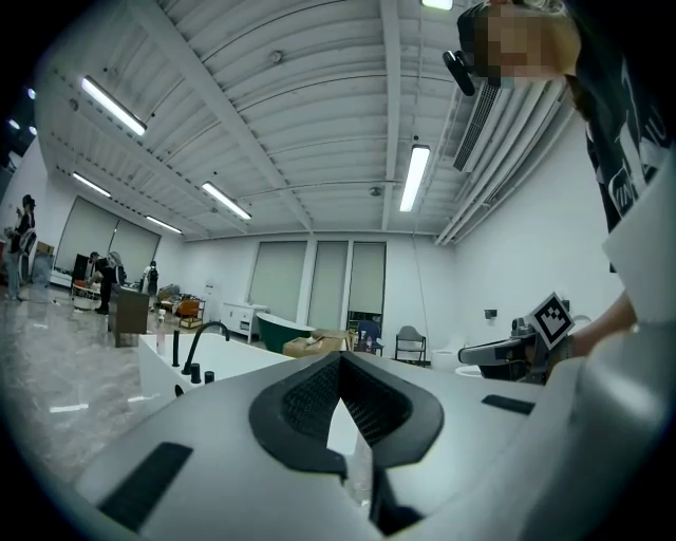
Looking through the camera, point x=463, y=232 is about two hundred seventy-four centimetres away.
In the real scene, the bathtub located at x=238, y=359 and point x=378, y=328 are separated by two hundred fifty-eight centimetres, point to point.
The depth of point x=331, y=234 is three hundred ninety-one centimetres.
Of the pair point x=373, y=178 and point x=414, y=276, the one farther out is point x=414, y=276.
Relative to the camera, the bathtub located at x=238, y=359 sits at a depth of ninety centimetres.
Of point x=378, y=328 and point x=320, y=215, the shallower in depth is point x=378, y=328.
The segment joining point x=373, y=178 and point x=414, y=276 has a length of two hundred seventeen centimetres.
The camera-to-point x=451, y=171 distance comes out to one hundred seventy-nine centimetres.
